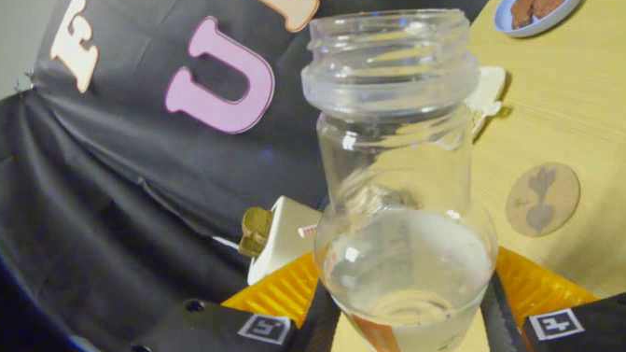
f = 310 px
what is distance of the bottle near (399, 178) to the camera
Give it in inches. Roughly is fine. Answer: 3 inches from the camera.
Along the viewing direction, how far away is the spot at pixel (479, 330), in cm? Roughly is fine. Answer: Around 26 centimeters.
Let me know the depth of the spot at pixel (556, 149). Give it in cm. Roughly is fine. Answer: Somewhere near 27 centimeters.
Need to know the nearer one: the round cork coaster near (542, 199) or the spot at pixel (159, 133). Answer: It looks like the round cork coaster near (542, 199) is nearer.
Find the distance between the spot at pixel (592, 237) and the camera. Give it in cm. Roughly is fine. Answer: It's about 19 centimeters away.
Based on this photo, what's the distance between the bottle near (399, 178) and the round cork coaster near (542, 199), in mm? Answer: The distance is about 290 millimeters.
